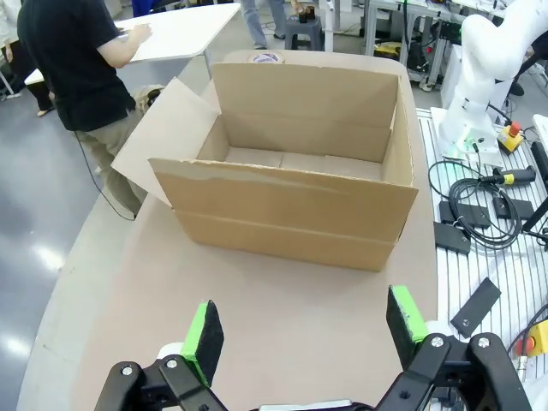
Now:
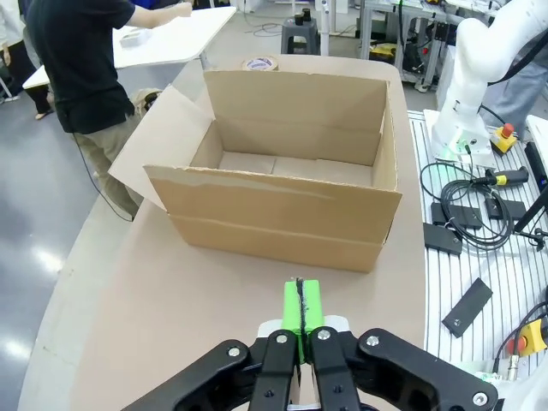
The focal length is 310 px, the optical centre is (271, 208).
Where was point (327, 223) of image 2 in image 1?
[339, 220]
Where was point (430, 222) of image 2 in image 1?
[438, 220]
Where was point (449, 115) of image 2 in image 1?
[458, 113]
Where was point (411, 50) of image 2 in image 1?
[415, 49]
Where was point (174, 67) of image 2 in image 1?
[177, 63]
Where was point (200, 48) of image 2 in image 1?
[205, 44]
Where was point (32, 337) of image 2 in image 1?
[32, 335]
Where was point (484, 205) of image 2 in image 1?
[492, 204]
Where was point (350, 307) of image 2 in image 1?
[360, 307]
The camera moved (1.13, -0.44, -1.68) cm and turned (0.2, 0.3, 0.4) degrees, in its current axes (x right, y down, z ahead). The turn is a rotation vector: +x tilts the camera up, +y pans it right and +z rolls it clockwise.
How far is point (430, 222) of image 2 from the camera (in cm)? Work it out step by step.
Match in image 1: (438, 220)
Lens distortion: too large to triangulate
Depth by eye ≈ 73.0 cm
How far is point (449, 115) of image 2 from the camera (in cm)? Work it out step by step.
Match in image 1: (458, 113)
Lens distortion: too large to triangulate
Depth by eye ≈ 78.8 cm
